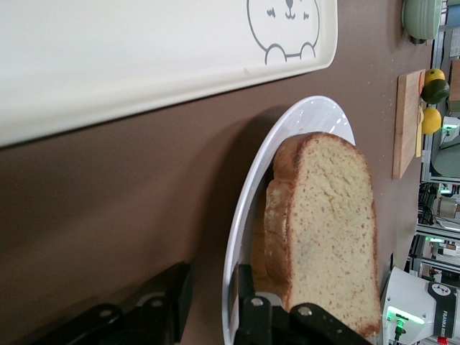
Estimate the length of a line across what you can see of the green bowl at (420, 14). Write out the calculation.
True span: about 7.3 cm
Edges: (402, 19), (440, 19)
Apparent span = 440 - 402 = 38 px
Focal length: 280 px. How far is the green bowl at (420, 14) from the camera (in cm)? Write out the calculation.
Distance from the camera = focal length * true span / apparent span = 280 * 7.3 / 38 = 53.8 cm
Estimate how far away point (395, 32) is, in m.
0.533
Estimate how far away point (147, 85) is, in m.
0.124
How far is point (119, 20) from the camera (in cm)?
11.1
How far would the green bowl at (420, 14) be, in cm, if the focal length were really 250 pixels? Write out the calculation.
Distance from the camera = focal length * true span / apparent span = 250 * 7.3 / 38 = 48.0 cm
